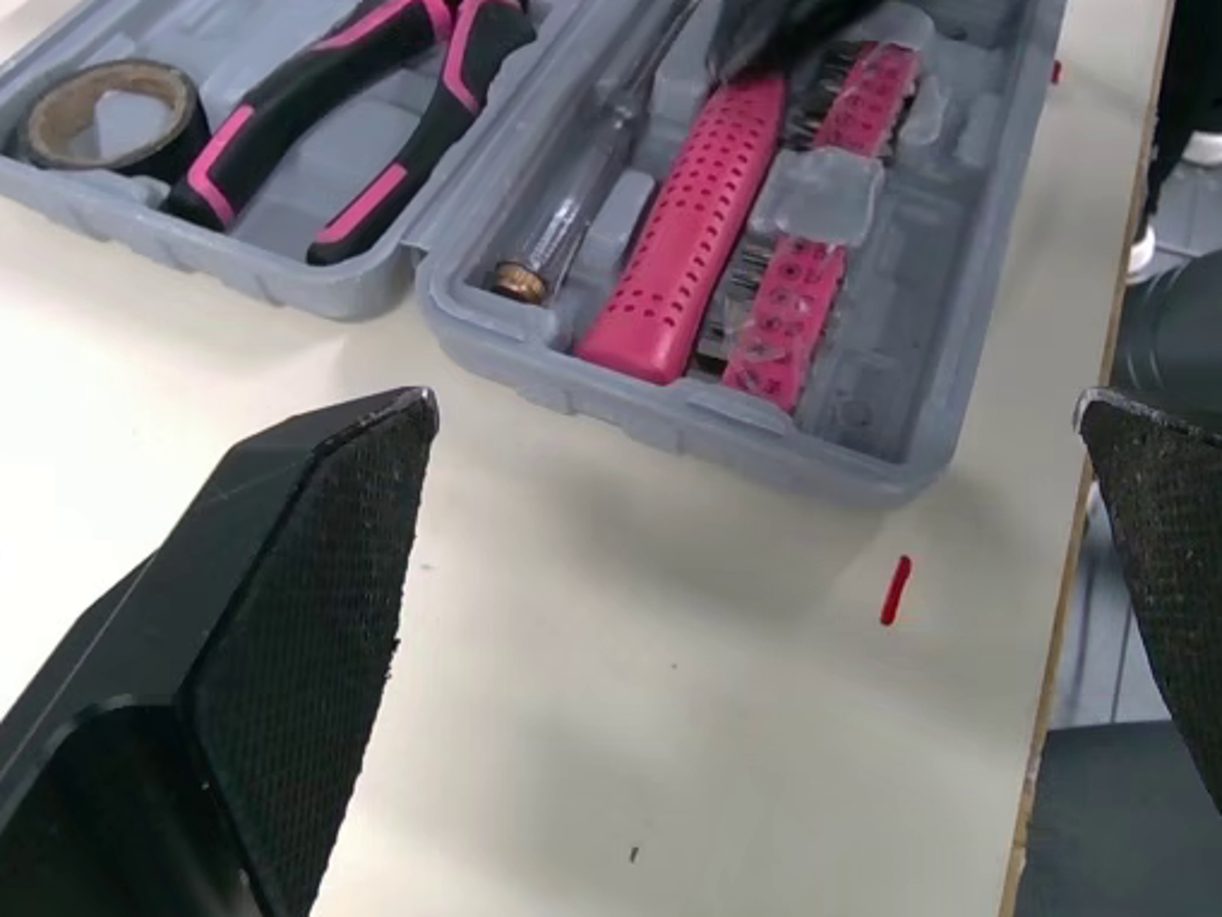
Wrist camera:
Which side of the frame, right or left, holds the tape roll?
left
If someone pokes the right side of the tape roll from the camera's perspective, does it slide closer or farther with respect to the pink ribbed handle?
farther
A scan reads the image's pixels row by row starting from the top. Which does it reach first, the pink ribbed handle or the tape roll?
the tape roll
